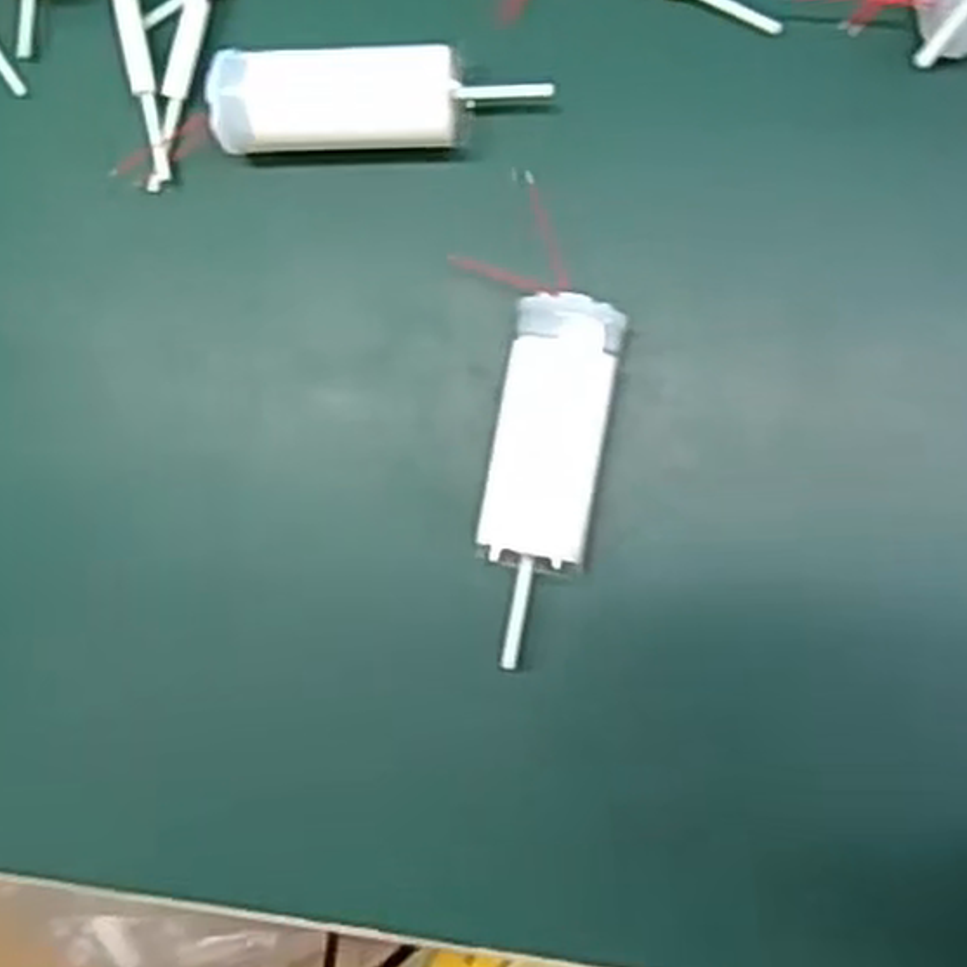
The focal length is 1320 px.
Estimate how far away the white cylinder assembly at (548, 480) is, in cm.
25.6
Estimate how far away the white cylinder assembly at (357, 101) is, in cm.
26.9
